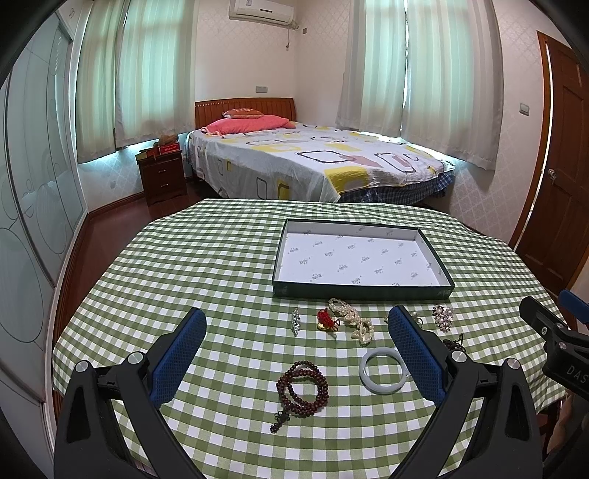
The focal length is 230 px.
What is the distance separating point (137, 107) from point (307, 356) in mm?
2554

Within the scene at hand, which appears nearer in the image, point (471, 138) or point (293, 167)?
point (293, 167)

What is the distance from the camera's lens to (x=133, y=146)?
1.74 m

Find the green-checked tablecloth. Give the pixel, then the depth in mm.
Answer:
[221, 265], 430 mm

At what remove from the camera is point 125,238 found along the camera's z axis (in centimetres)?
140.6

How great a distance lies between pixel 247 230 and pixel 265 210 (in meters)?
0.11

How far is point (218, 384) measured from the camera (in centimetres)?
23.6

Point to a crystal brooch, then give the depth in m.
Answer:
(295, 321), 0.323 m

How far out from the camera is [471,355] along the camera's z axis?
252mm

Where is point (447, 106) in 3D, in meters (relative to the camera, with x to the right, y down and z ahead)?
(1.166, -1.091, 1.210)

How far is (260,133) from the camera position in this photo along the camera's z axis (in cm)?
182.1

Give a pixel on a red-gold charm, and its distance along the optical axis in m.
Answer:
(326, 320), 0.314 m

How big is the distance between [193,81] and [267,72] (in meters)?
1.03

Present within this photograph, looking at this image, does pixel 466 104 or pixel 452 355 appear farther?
pixel 466 104

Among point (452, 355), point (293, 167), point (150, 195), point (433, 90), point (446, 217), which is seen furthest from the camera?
point (150, 195)

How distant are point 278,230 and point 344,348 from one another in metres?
0.33

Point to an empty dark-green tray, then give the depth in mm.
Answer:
(359,293), 352 mm

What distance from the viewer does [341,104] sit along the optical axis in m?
2.05

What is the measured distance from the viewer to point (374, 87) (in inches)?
64.81

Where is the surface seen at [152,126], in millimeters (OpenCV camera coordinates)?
(-1500, -1246, 1735)

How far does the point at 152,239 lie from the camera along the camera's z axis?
500 millimetres

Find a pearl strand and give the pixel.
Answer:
[352, 321]

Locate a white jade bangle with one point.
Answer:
(383,372)
